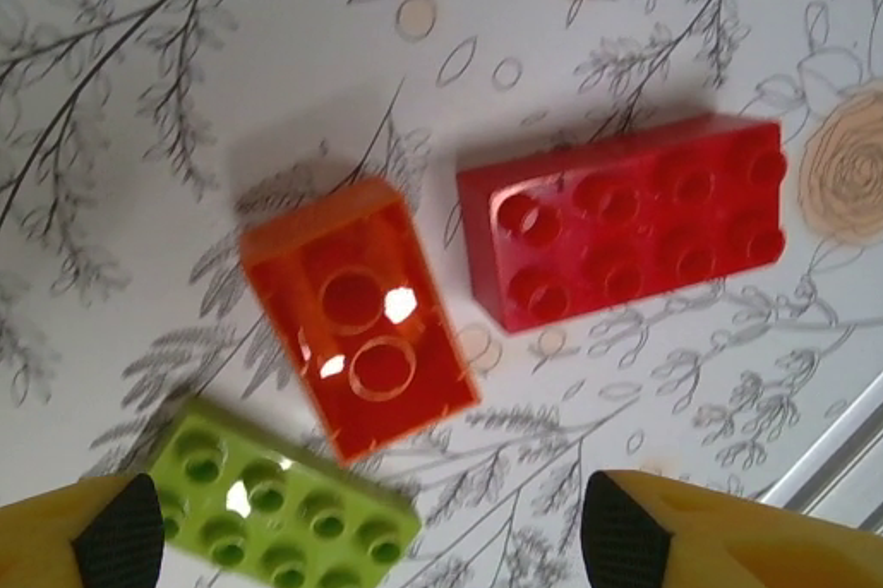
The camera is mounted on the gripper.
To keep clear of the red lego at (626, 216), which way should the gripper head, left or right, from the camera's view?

left

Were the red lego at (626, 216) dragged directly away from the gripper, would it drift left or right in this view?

right

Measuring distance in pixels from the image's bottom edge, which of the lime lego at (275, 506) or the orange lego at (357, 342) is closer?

the lime lego

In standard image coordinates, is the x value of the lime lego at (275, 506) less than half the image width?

yes

